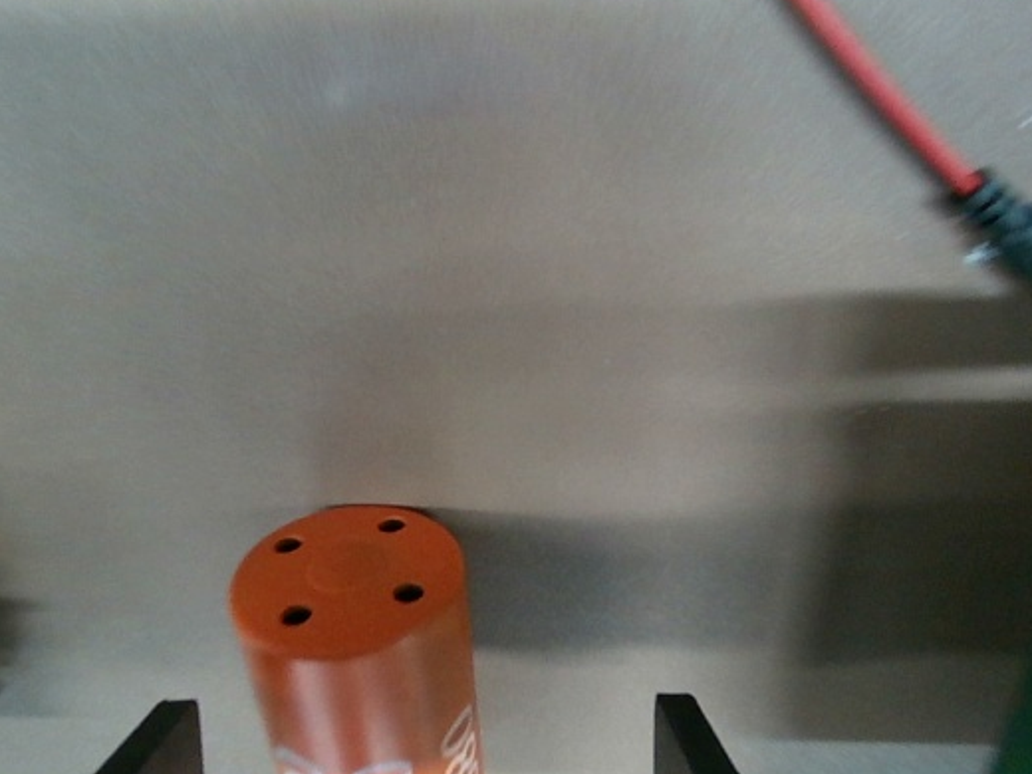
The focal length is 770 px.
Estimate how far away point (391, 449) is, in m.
0.16
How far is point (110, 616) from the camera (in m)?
0.19
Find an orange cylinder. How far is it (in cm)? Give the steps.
Pixel: (348, 602)
Edge pixels: (263, 712), (473, 690)
Size in pixels = √((473 - 263)² + (712 - 690)²) = 211 px
Physical size ≈ 4.0 cm
Distance from the camera = focal length · physical size / size in pixels = 770 · 4.0 / 211 = 14.6 cm
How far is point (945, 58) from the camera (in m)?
0.12
